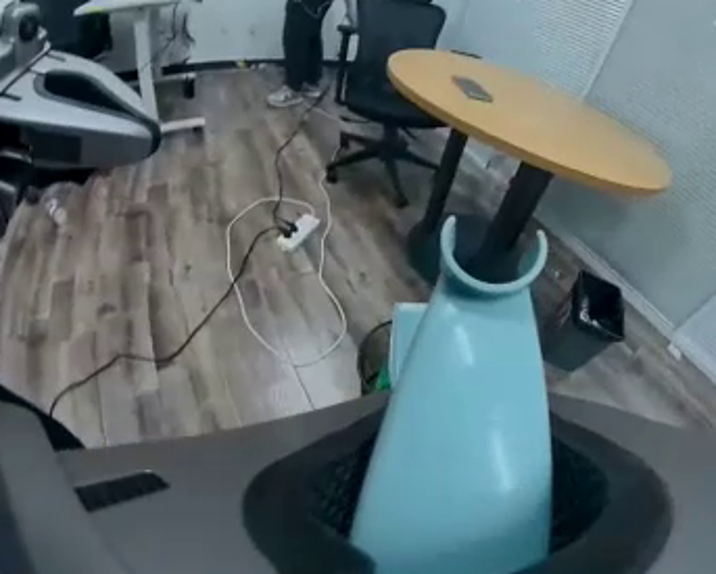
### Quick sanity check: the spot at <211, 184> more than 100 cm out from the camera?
Yes

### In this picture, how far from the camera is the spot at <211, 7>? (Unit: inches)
78.6 in

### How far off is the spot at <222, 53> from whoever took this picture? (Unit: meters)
2.311 m

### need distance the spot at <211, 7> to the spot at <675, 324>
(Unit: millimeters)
3817 mm

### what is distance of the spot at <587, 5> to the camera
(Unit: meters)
0.804 m

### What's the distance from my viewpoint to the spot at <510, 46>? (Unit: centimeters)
128.0 cm

